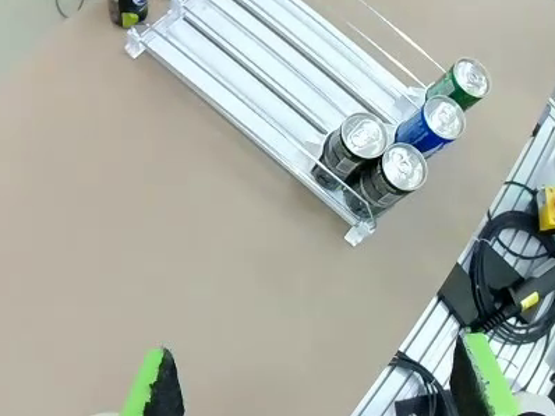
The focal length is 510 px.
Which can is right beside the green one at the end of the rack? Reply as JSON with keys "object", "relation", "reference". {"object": "blue can", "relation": "next to", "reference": "green can"}
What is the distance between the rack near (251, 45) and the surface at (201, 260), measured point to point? 28.9 cm
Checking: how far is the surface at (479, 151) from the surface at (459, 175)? 5.7 cm
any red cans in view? No, none are red.
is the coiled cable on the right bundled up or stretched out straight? It's bundled up in loops.
